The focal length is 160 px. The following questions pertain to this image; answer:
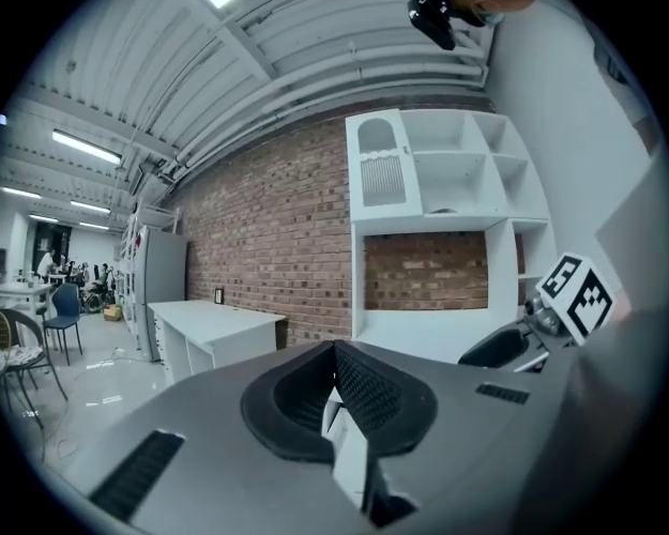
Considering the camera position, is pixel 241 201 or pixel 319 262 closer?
pixel 319 262

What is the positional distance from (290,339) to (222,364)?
548 millimetres

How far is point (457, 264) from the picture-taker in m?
0.799

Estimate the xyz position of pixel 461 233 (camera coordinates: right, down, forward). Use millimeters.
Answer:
(747, -197, 794)

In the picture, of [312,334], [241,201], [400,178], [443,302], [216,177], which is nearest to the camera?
[400,178]

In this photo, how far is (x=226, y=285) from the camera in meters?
1.371

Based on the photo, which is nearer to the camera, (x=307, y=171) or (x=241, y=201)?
(x=307, y=171)

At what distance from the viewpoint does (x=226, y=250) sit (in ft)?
4.567

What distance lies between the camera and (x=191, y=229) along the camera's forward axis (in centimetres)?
168.0

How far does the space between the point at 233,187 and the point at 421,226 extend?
5.767 feet

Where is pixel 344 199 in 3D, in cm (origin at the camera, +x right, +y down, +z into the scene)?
(6.5, -46.3, 104.4)

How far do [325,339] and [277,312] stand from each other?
1.375ft

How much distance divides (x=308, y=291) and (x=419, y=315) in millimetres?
703

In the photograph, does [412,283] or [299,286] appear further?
[299,286]

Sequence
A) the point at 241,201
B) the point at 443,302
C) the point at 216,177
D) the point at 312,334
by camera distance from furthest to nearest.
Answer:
the point at 216,177
the point at 241,201
the point at 312,334
the point at 443,302

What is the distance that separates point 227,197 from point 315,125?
1.139 m

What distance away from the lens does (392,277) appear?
92.1 centimetres

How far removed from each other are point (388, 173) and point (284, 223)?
830mm

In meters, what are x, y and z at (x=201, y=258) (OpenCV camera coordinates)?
(-1.519, -0.102, 1.543)

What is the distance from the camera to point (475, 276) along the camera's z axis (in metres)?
0.758

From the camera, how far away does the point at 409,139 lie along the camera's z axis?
0.824 metres

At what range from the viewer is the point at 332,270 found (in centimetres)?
104.4

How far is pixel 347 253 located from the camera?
1.019 m
